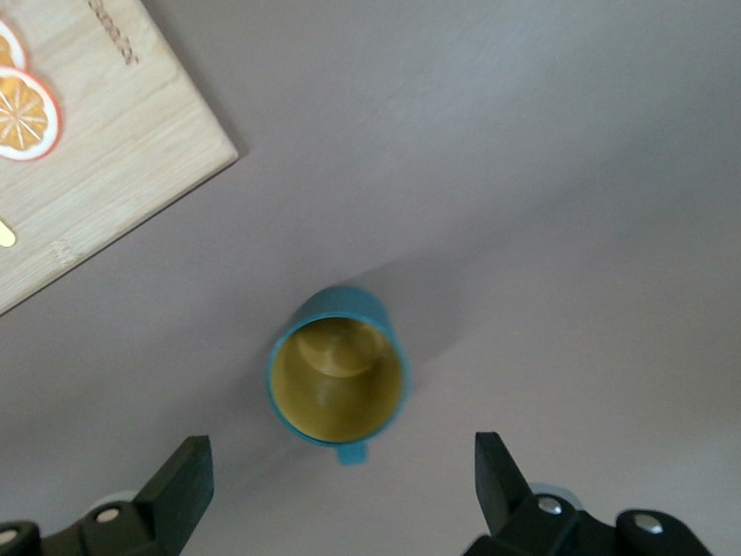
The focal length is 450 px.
Aligning the TCP with the cutting board at (104, 196) requires a shift to the left.
On the wrist cam picture, the orange slice at (24, 114) is away from where the fingers aim, vertically, by 15.5cm up.
Relative to my fingers, the orange slice at (24, 114) is on my left.
The gripper's remaining advance to be level with the cutting board at (104, 196) is 16.2cm.
The vertical component of the cutting board at (104, 196)'s offset from the gripper axis, in the wrist image, is 10.0cm up.
To bring the tool in line with the cup at (337, 380), nudge it left.
